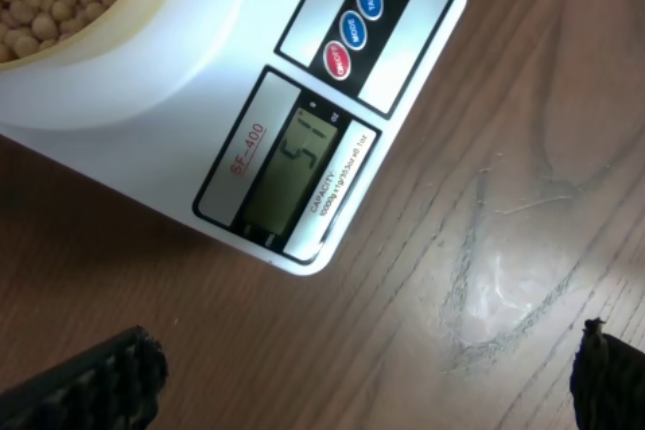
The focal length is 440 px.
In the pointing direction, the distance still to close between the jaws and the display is 4.2 inches.
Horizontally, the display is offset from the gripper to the left.
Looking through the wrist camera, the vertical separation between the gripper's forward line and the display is 0.6 inches up.
